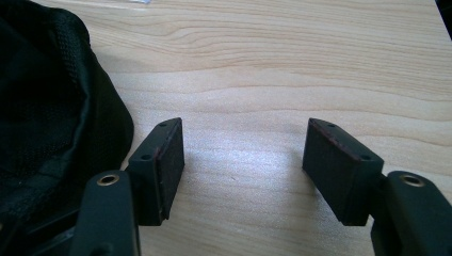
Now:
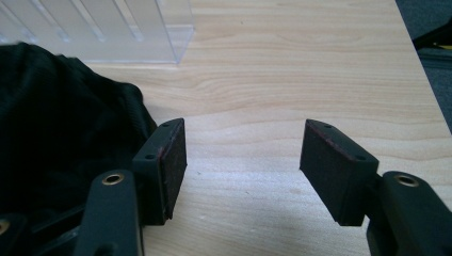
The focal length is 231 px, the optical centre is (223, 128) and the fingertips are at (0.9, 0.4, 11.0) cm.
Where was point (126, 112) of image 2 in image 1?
[59, 55]
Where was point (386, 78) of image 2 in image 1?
[407, 44]
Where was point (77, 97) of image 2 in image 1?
out of view
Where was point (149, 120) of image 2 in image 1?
[96, 68]
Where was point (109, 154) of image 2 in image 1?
[36, 117]
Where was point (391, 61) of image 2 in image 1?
[413, 24]
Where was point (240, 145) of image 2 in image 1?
[226, 115]
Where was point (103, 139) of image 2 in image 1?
[22, 93]
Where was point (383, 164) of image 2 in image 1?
[404, 150]
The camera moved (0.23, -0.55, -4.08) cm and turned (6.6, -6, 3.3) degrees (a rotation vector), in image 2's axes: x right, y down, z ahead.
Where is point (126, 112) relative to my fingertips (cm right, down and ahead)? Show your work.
Match in image 1: (59, 55)
Lens distortion: small
With the camera's turn undone = (59, 55) rotated by (-6.6, 6, -3.3) degrees = (94, 95)
Parallax in x = 94 - 126 = -32 px
Pixels from centre = 94 - 223 = -129 px
Depth = (focal length · move right - pixels from centre · move ahead) / parallax = (231 · 0.23 - (-129) · (-4.08)) / (-32) = (53.13 - 526.32) / (-32) = -473.19 / (-32) = 14.8 cm
Right of the camera = (x - centre x) · depth / focal length = (126 - 223) · 14.8 / 231 = -6.2 cm
Down from the camera = (y - centre y) · depth / focal length = (112 - 128) · 14.8 / 231 = -1.0 cm
Offset = (right, down, depth) - fingertips = (-6.2, -1.0, 14.8) - (0.9, 0.4, 11.0) = (-7.1, -1.4, 3.8) cm
Is that point where the fingertips would close? no
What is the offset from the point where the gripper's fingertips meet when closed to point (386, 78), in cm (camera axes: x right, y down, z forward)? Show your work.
Match in image 1: (407, 44)
Lens distortion: small
With the camera's turn undone = (407, 44) rotated by (-6.6, 6, -3.3) degrees = (437, 55)
Parallax in x = 437 - 386 = 51 px
Pixels from centre = 437 - 223 = 214 px
Depth = (focal length · move right - pixels from centre · move ahead) / parallax = (231 · 0.23 - 214 · (-4.08)) / 51 = (53.13 - (-873.12)) / 51 = 926.25 / 51 = 18.2 cm
Right of the camera ≈ 13.0 cm
Down from the camera ≈ -4.0 cm
Offset = (right, down, depth) - fingertips = (13.0, -4.0, 18.2) - (0.9, 0.4, 11.0) = (12.1, -4.4, 7.2) cm
Is that point where the fingertips would close? no
